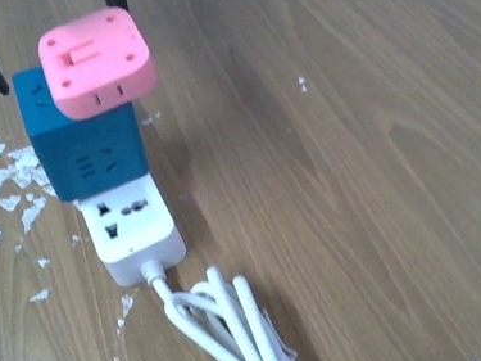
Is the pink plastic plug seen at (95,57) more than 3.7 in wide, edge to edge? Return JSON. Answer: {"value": false}
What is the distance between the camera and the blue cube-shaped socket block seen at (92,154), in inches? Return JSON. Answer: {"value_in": 11.4}
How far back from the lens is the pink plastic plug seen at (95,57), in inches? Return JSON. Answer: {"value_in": 10.5}
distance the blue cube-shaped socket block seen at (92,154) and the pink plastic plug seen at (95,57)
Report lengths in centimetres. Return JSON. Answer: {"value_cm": 5.4}
